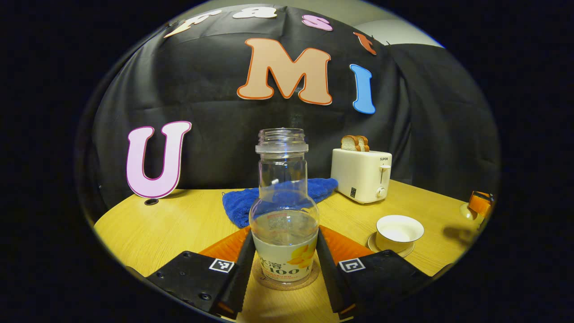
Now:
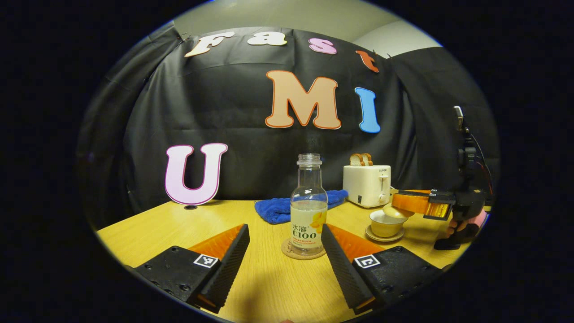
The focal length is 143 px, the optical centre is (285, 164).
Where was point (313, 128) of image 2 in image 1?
[298, 101]
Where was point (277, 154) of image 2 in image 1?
[251, 132]
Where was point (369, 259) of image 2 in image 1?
on the gripper
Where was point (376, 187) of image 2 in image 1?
[375, 179]
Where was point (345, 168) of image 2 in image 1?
[335, 151]
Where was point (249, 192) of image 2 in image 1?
[218, 180]
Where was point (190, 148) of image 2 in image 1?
[151, 129]
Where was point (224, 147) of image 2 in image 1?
[187, 125]
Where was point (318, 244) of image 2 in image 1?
[300, 277]
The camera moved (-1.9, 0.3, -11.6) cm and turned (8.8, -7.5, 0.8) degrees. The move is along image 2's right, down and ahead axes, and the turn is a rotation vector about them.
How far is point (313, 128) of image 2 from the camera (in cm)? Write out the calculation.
Same point in image 1: (298, 101)
Lens distortion: too large to triangulate
Depth by eye: about 60.8 cm
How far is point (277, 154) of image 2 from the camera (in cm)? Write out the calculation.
Same point in image 1: (251, 132)
Lens distortion: too large to triangulate
Depth by eye: about 58.8 cm
